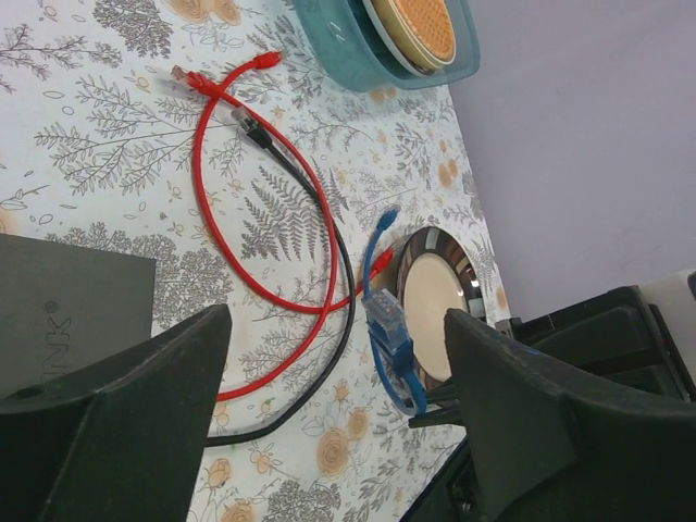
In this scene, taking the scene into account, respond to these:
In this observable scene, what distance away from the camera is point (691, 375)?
202 mm

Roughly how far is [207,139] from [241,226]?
7.5 centimetres

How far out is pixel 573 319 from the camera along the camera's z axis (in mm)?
233

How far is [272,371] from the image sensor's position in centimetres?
34.3

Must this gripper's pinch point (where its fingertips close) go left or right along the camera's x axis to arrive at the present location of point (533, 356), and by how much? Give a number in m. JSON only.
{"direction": "right", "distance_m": 0.046}

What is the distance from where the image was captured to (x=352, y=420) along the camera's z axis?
40.9 centimetres

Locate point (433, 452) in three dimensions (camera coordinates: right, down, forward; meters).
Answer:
(0.110, 0.221, 0.498)

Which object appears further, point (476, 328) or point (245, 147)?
point (245, 147)

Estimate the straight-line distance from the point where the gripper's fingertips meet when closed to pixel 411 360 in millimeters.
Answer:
31

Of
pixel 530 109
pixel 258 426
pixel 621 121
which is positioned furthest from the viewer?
pixel 530 109

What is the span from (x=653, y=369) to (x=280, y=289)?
0.266 metres

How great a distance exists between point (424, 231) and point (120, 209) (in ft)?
1.151

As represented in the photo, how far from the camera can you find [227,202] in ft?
1.142

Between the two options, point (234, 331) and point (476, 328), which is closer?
point (476, 328)

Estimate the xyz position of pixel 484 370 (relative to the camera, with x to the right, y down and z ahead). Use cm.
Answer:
(3.6, 2.6, 10.7)

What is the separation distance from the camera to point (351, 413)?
16.11 inches

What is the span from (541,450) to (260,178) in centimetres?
33.8

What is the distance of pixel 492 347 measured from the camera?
0.103 meters

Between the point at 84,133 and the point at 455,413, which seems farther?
the point at 84,133

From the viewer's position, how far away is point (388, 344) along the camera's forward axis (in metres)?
0.136

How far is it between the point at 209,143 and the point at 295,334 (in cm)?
17.6

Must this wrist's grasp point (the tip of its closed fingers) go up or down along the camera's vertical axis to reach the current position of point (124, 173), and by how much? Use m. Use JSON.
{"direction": "up", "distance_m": 0.080}

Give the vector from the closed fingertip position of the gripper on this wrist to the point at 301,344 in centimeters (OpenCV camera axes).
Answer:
(-3.2, 5.2, 22.8)

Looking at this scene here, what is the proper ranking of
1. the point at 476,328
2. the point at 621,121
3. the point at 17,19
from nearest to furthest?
1. the point at 476,328
2. the point at 17,19
3. the point at 621,121

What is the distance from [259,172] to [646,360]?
1.013 ft

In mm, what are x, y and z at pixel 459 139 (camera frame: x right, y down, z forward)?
(206, -215, 729)

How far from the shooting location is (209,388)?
0.413 ft
